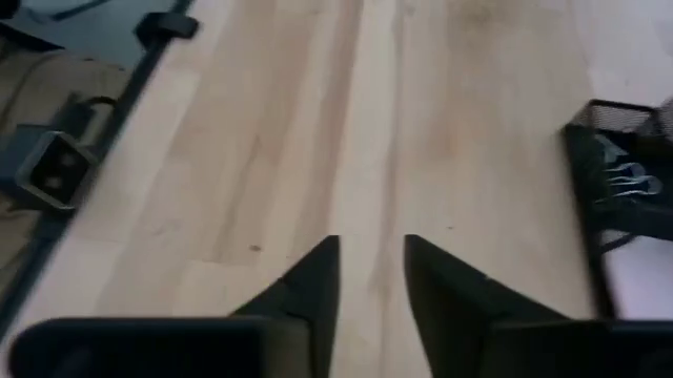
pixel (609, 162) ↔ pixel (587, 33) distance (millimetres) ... 196
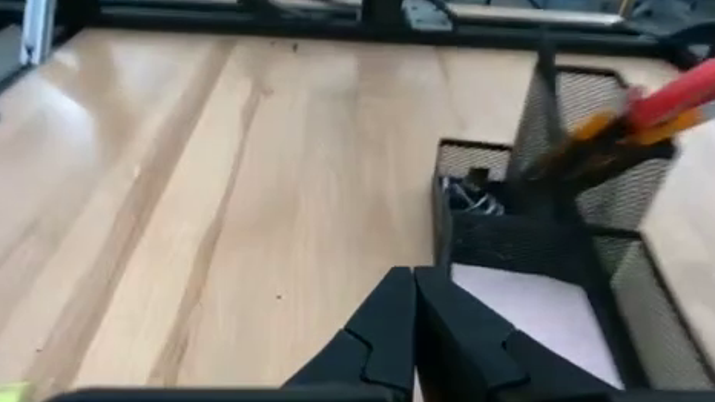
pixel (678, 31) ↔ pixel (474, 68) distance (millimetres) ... 279
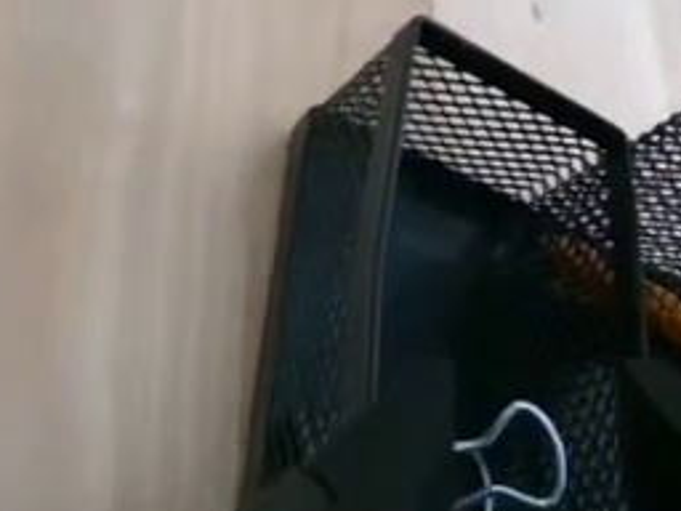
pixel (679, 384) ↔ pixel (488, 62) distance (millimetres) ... 75
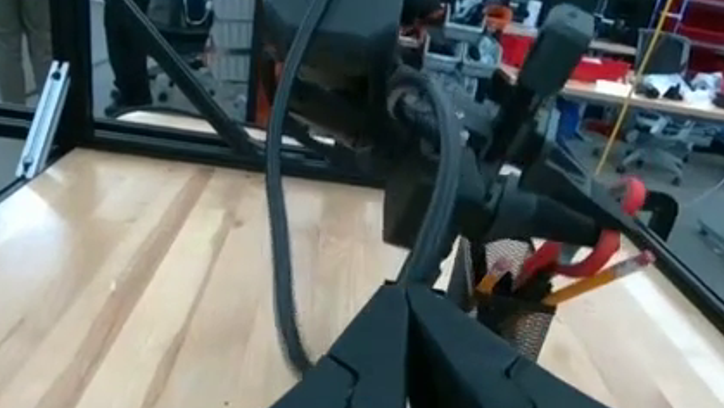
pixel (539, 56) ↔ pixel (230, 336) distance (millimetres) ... 292
